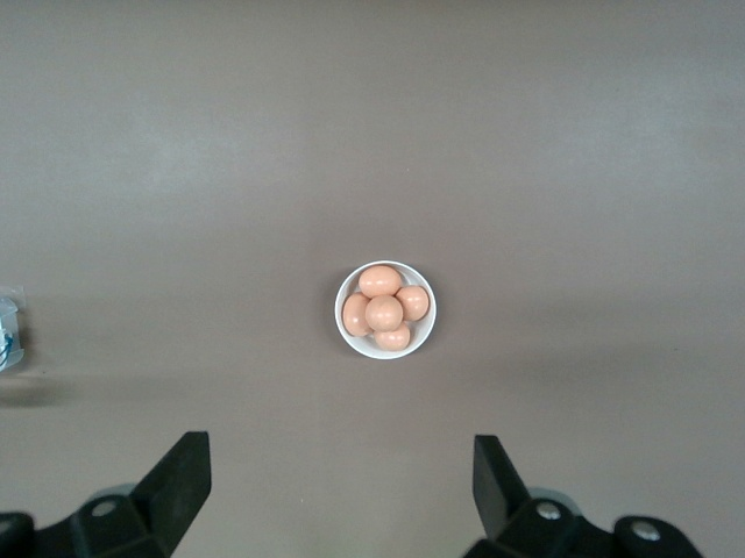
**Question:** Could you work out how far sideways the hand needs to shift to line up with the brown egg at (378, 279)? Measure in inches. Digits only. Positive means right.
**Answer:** 0.7

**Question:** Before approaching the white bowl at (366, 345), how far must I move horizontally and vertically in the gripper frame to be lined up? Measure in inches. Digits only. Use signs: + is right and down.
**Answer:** [0.1, 2.5]

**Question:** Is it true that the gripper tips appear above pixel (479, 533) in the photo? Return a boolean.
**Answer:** True

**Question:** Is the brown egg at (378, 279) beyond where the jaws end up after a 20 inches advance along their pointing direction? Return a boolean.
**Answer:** False

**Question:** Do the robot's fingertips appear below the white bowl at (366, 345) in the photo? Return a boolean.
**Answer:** True

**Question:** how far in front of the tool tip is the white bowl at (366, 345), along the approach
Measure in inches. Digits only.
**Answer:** 15.0

